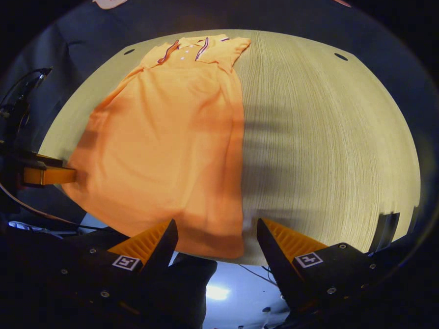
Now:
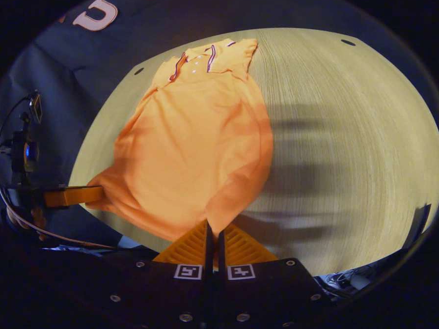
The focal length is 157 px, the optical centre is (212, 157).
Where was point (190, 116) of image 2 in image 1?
[169, 97]
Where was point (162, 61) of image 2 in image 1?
[154, 45]
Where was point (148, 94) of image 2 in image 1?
[133, 73]
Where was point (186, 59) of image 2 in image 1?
[178, 46]
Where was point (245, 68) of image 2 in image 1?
[231, 62]
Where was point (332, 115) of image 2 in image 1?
[303, 114]
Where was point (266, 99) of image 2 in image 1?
[244, 92]
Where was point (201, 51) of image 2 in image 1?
[194, 41]
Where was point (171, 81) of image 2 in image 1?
[159, 63]
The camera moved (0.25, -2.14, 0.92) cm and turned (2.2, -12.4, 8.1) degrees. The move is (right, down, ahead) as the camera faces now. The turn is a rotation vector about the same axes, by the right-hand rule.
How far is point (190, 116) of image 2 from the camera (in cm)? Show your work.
Match in image 1: (169, 97)
Lens distortion: too large to triangulate
Depth: about 24.5 cm
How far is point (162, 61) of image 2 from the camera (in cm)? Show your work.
Match in image 1: (154, 45)
Lens distortion: too large to triangulate
Depth: about 48.5 cm
